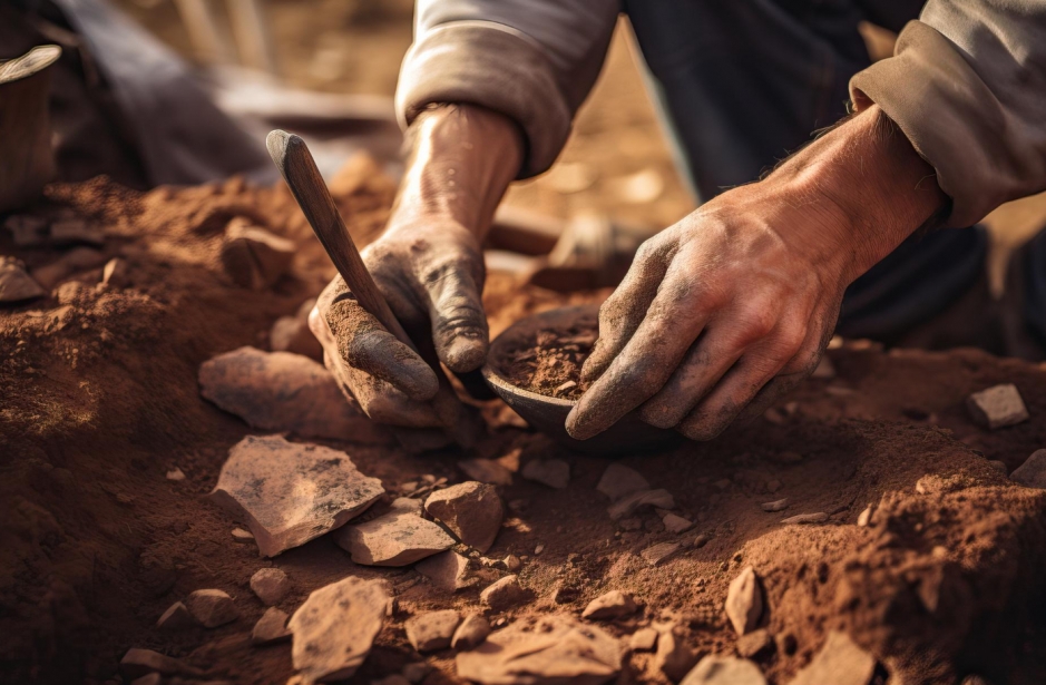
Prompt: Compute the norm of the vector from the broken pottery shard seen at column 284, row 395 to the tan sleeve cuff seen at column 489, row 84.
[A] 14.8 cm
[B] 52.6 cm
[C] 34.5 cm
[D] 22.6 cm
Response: [D]

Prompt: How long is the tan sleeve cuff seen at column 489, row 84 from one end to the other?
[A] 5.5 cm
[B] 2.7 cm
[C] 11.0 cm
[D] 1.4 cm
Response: [C]

